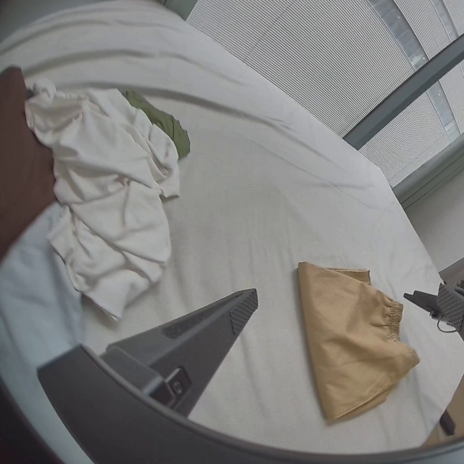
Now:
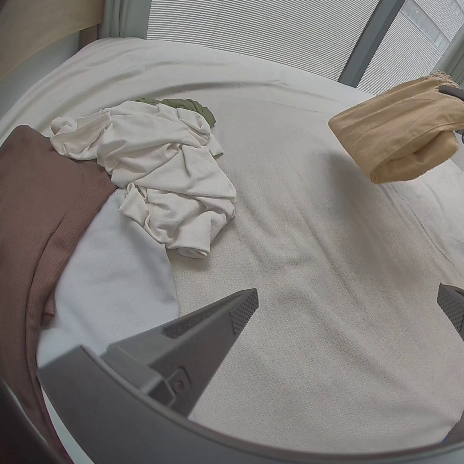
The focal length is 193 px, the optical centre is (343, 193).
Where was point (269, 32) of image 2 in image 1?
[298, 68]
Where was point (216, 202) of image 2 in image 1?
[142, 264]
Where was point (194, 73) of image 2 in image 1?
[202, 83]
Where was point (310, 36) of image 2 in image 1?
[334, 86]
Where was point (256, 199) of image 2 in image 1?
[190, 267]
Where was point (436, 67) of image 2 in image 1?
[439, 154]
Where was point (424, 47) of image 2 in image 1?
[434, 132]
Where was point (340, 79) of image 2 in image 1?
[346, 136]
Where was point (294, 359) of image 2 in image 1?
hidden
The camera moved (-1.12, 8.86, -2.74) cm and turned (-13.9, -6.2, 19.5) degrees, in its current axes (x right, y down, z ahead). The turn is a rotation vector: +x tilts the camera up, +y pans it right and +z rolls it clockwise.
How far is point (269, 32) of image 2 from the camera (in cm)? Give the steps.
Same point in image 1: (298, 68)
Lens distortion: too large to triangulate
Depth by eye ≈ 88.2 cm
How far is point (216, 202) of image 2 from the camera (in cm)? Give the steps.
Same point in image 1: (142, 264)
Lens distortion: too large to triangulate
Depth by eye ≈ 20.3 cm
